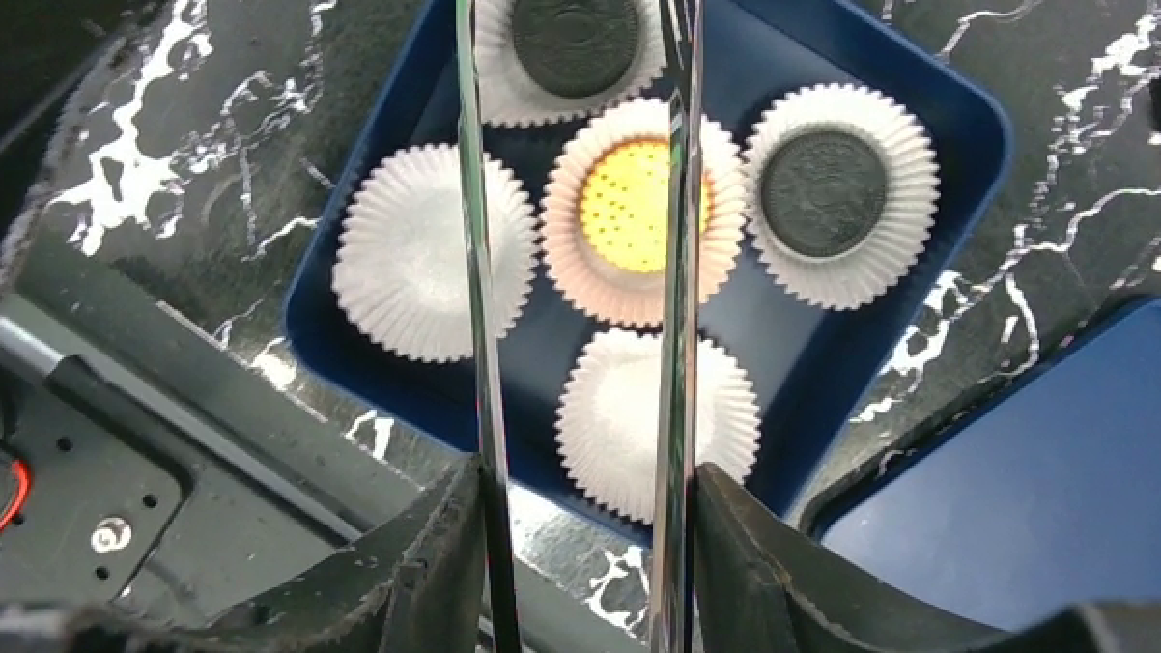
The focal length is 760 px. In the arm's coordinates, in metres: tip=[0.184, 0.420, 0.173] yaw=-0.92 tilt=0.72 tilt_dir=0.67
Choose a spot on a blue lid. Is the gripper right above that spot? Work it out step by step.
Blue lid: at (1065, 497)
Going straight down, the gripper lands at: (600, 376)
Gap right in the image ~ 0.197 m
Gap up in the image ~ -0.057 m
Image right, in the arm's axes = (cos(yaw), sin(yaw)) = (cos(-0.92), sin(-0.92)) = (0.606, -0.796)
Image up, in the arm's axes = (-sin(yaw), cos(yaw)) = (0.796, 0.606)
Move = gap right * image right + gap up * image up = 0.197 * (0.606, -0.796) + (-0.057) * (0.796, 0.606) = (0.074, -0.191) m
Target = tip + move = (0.184, 0.420) + (0.074, -0.191) = (0.258, 0.229) m
Distance to move = sqrt(0.074**2 + (-0.191)**2) = 0.205 m
Lined up (within 0.02 m)? 0.205 >= 0.02, so no
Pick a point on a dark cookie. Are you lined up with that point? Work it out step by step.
Dark cookie: at (576, 14)
Going straight down, the gripper lands at: (600, 376)
Gap right in the image ~ -0.007 m
Gap up in the image ~ 0.129 m
Image right, in the arm's axes = (cos(yaw), sin(yaw)) = (cos(-0.92), sin(-0.92)) = (0.606, -0.796)
Image up, in the arm's axes = (-sin(yaw), cos(yaw)) = (0.796, 0.606)
Move = gap right * image right + gap up * image up = -0.007 * (0.606, -0.796) + 0.129 * (0.796, 0.606) = (0.098, 0.084) m
Target = tip + move = (0.184, 0.420) + (0.098, 0.084) = (0.282, 0.504) m
Distance to move = sqrt(0.098**2 + 0.084**2) = 0.129 m
Lined up (within 0.02 m)? 0.129 >= 0.02, so no
